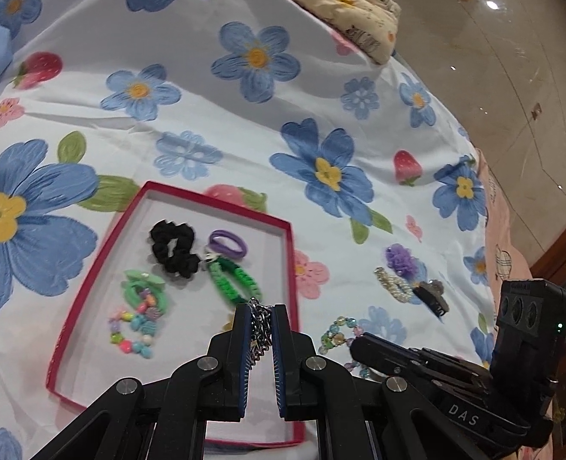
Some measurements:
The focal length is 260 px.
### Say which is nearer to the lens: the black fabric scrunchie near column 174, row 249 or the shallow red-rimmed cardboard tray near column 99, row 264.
the shallow red-rimmed cardboard tray

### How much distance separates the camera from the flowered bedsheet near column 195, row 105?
17.3 in

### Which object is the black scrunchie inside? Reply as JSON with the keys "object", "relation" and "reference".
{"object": "black scrunchie", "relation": "in", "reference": "red-rimmed tray"}

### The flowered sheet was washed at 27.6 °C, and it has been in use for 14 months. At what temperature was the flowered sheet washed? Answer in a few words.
27.6 °C

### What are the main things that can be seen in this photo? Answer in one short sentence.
A black gripper, a shallow tray, hair ties, beaded bands and a flowered sheet are in view.

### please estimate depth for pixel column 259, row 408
7.9 in

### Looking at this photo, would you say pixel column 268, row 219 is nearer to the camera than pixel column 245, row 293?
no

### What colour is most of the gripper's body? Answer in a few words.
Mostly black.

